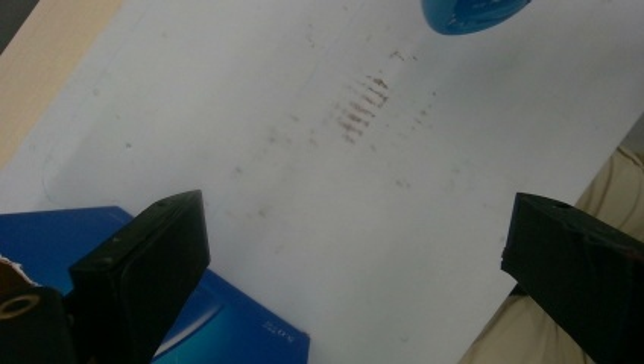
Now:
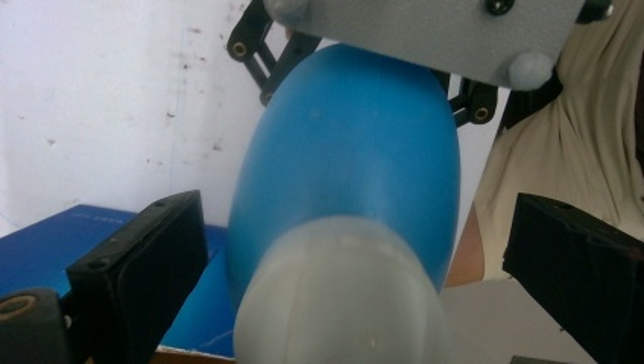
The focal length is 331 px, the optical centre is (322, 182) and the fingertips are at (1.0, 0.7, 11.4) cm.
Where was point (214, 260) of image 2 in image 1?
[221, 317]
